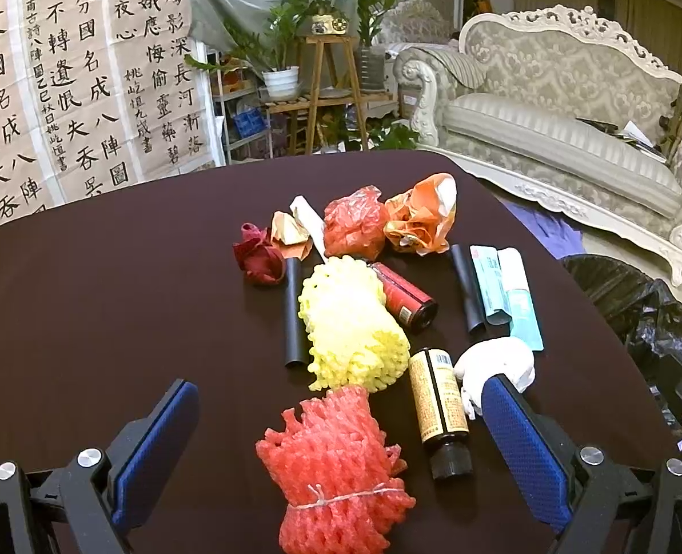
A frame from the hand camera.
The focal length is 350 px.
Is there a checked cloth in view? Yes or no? No
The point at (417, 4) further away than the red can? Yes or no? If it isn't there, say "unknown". Yes
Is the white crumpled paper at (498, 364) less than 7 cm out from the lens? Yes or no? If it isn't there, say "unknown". No
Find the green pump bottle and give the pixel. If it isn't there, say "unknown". unknown
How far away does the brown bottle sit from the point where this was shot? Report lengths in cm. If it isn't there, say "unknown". About 15.2 cm
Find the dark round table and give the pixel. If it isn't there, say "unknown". (49, 313)
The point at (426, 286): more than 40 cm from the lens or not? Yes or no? No
